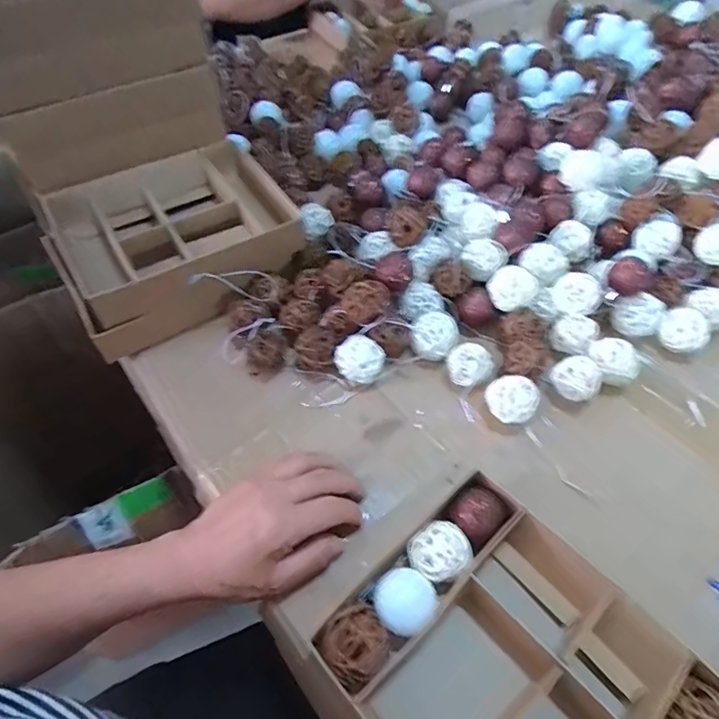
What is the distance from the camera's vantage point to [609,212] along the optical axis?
0.52 metres

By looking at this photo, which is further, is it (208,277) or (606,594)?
(208,277)

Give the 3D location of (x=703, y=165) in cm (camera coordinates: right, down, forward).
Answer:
(35.8, -20.2, 50.7)

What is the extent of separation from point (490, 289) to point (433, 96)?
0.40 meters

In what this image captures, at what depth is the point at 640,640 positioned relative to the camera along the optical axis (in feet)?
0.96

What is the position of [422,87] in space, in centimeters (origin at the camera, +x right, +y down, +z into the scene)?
(8.9, -38.5, 68.9)

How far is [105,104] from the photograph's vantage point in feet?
1.43

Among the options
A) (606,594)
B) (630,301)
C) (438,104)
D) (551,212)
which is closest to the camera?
(606,594)

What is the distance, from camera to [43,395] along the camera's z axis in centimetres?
85.7

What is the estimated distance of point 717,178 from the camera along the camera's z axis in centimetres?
50.1

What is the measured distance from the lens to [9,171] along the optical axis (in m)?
0.86

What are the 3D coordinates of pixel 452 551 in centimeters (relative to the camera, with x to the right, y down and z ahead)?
(6.1, 12.6, 32.2)

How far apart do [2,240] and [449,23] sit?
959 millimetres

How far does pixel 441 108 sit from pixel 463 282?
38.1 cm

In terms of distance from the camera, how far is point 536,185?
0.53 m

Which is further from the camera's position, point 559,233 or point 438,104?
point 438,104

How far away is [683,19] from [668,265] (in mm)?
509

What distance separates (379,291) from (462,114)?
1.308ft

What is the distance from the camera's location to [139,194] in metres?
0.54

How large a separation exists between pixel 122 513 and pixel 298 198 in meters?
0.41

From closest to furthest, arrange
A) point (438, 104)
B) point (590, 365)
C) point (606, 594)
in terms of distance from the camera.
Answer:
point (606, 594) → point (590, 365) → point (438, 104)

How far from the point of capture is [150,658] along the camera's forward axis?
0.48 metres

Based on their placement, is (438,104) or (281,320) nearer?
(281,320)
